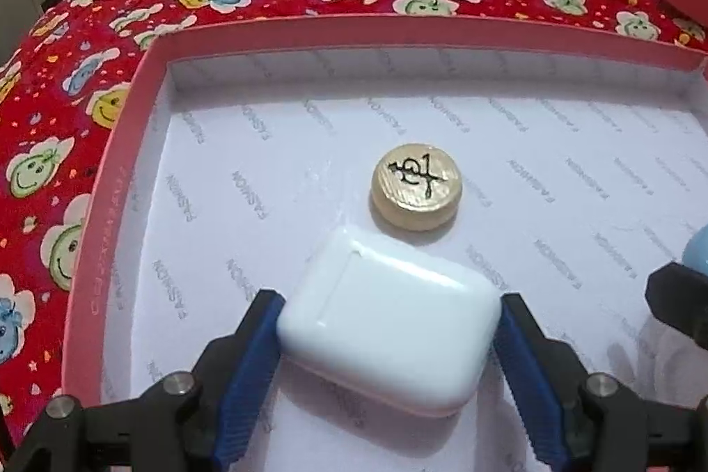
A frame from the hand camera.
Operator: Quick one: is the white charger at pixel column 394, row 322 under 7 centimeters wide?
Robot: Yes.
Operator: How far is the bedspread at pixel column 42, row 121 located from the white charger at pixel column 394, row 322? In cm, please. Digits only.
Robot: 20.6
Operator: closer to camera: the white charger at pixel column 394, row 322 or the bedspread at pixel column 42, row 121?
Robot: white charger
